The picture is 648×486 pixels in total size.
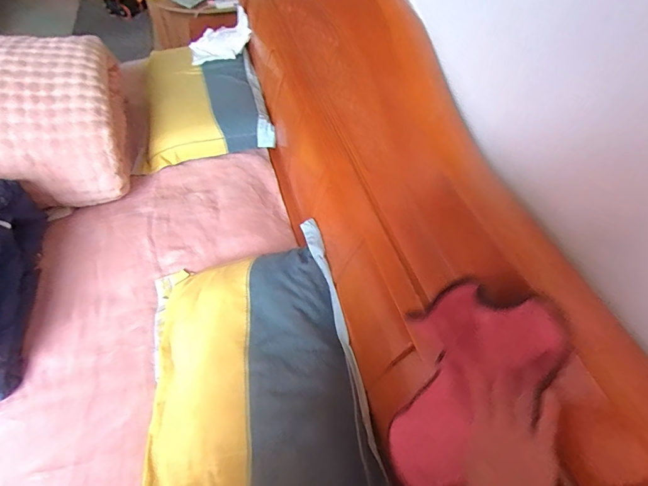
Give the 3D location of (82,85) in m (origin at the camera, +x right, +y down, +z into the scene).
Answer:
(-0.624, -0.406, 0.959)

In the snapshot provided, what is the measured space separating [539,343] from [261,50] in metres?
1.267

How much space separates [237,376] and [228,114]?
838mm

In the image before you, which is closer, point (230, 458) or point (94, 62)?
point (230, 458)

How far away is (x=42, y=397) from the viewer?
2.396 ft

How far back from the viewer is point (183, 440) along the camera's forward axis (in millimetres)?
663

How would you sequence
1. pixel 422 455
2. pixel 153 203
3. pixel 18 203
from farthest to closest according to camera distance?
pixel 153 203 > pixel 18 203 > pixel 422 455

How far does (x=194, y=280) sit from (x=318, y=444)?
460mm

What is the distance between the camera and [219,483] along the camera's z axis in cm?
59.9

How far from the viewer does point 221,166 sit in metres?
1.138

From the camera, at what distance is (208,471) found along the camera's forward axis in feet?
2.023

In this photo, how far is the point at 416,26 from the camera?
1.854 ft

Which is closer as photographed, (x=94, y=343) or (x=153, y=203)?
(x=94, y=343)

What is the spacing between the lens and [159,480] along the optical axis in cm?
64.6

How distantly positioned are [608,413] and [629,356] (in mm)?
57

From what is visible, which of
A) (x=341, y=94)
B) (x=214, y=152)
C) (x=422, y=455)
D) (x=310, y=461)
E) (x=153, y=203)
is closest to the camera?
(x=422, y=455)

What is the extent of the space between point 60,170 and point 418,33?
2.827 ft

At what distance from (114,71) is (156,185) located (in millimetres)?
398

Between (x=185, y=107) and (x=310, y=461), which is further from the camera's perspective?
(x=185, y=107)

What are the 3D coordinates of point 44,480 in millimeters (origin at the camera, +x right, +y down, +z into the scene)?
(-492, 419, 656)

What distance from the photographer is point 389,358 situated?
1.991ft

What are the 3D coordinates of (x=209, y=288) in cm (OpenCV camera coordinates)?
(-25.2, 10.1, 82.2)

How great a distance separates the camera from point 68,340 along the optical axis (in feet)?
2.647
